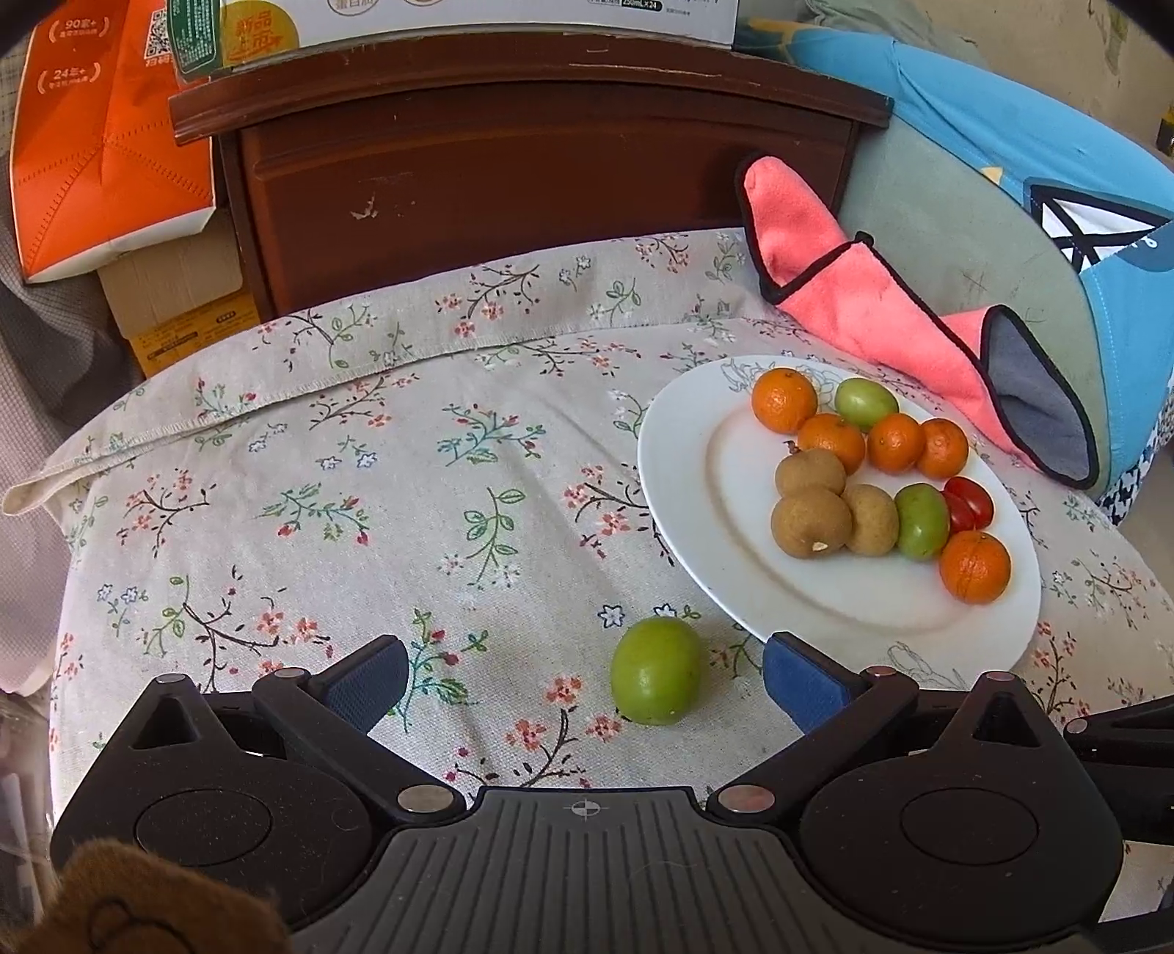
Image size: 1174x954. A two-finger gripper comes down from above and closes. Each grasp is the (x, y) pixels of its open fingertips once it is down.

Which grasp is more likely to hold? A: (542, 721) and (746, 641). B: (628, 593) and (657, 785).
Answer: B

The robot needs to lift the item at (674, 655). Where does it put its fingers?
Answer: [[580, 653], [724, 710]]

